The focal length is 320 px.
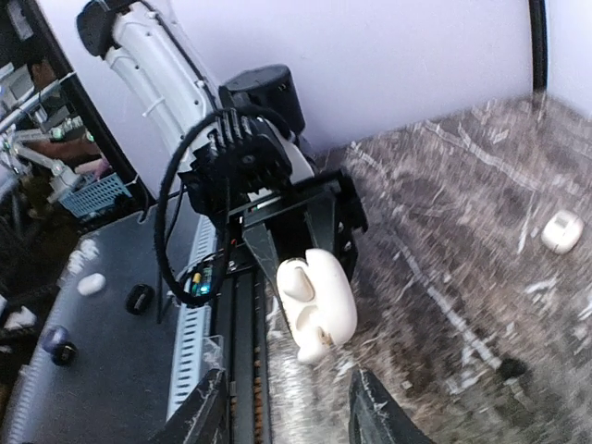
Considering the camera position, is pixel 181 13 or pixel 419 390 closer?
pixel 419 390

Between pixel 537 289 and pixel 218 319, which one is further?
pixel 218 319

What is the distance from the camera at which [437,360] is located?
0.265 metres

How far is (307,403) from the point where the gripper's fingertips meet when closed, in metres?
0.225

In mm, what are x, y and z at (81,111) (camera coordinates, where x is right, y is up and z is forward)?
(-427, 231, 536)

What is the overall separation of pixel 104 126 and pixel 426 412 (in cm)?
72.8

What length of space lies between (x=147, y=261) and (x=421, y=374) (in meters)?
0.483

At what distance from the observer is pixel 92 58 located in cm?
48.8

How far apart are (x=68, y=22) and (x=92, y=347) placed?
0.600 metres

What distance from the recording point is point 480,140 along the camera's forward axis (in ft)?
1.579

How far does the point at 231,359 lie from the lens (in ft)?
1.141

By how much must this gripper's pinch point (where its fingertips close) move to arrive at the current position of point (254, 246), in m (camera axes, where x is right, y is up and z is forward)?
(-0.022, 0.036, 0.119)

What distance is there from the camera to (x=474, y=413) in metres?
0.213

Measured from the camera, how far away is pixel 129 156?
63.7cm

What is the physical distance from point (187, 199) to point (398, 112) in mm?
491

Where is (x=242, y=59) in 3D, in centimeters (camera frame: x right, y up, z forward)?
(-8.3, 30.5, 53.7)

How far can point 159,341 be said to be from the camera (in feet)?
1.288

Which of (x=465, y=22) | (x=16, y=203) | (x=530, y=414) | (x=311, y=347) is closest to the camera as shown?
(x=311, y=347)

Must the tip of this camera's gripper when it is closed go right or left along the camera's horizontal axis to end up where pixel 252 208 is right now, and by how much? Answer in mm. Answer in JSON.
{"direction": "left", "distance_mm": 26}

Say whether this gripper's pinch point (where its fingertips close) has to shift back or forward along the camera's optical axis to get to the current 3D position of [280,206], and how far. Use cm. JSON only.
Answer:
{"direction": "forward", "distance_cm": 12.6}

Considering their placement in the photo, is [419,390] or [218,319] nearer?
[419,390]

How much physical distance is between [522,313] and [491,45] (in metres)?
0.599

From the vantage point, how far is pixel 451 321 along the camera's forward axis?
0.943 ft

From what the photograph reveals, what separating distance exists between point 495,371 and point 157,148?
2.270 feet

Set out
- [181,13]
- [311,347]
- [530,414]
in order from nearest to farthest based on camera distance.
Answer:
[311,347]
[530,414]
[181,13]

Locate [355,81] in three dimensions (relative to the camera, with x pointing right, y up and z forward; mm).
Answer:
(137, 281, 582)

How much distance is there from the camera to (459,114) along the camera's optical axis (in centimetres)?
56.6
